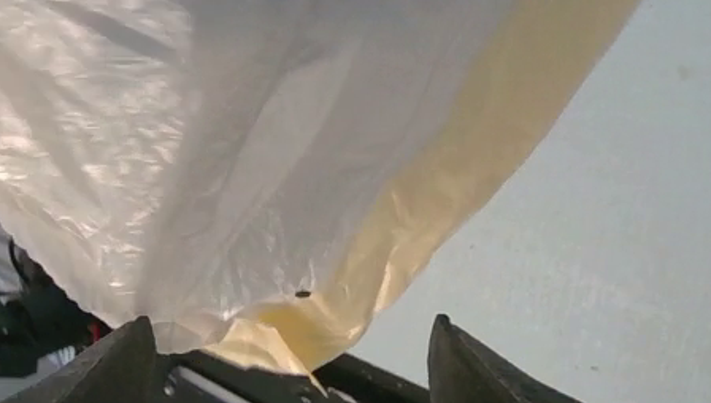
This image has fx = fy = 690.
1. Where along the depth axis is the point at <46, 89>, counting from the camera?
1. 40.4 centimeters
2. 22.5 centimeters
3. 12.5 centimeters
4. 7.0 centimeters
3.
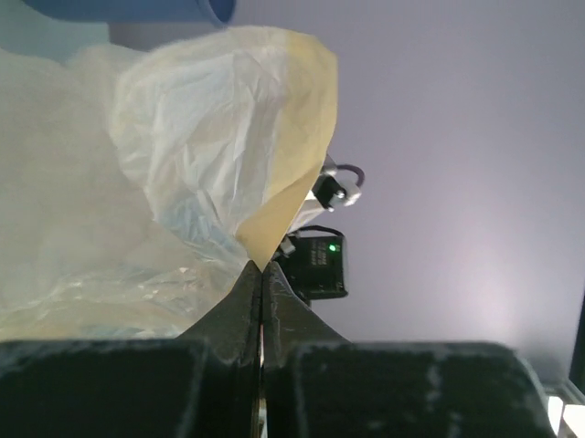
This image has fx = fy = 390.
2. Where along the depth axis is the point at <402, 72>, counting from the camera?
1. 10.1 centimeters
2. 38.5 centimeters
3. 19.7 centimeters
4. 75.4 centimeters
4.
